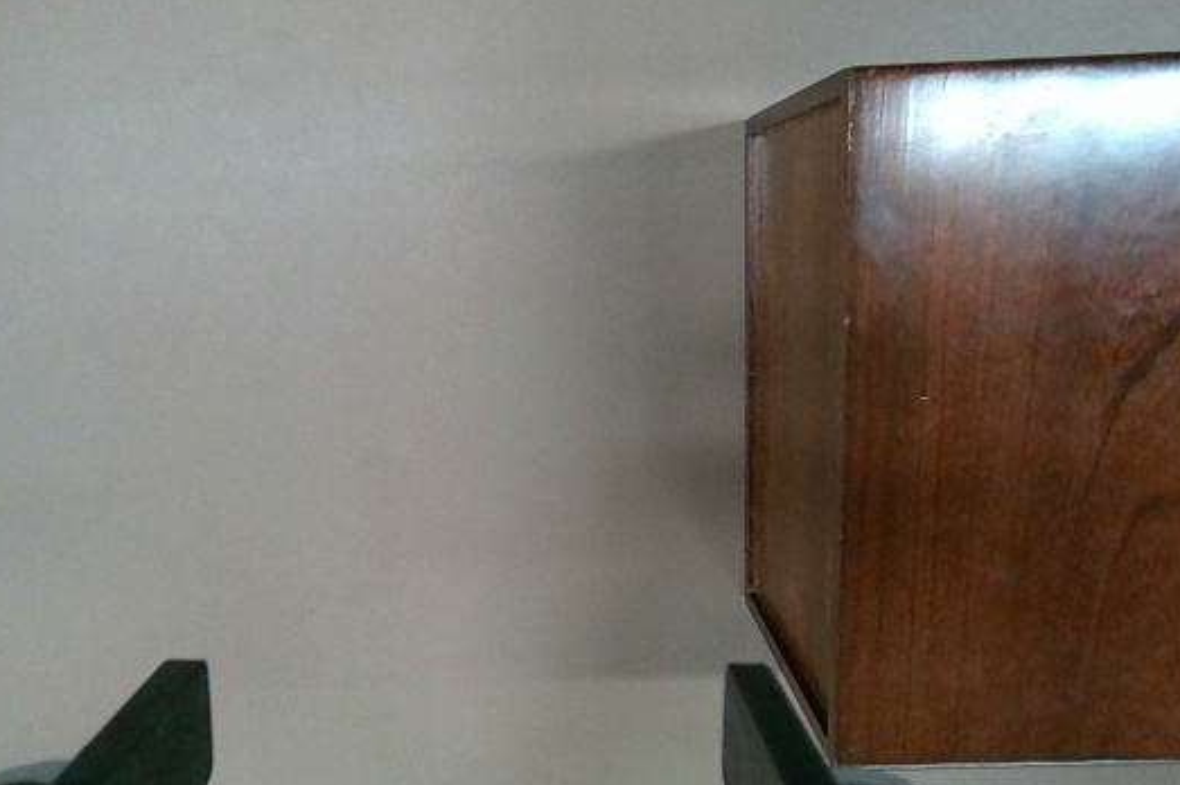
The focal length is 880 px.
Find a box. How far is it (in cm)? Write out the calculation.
Pixel: (1000, 404)
Endpoints: (990, 64), (990, 759)
Size in pixels = 759 - 64 = 695 px
True size ≈ 33.5 cm
Depth = focal length × true size / size in pixels = 880 × 33.5 / 695 = 42.4 cm
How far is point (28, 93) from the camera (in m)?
0.603
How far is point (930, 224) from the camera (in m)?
0.393
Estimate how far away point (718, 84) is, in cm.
58.8
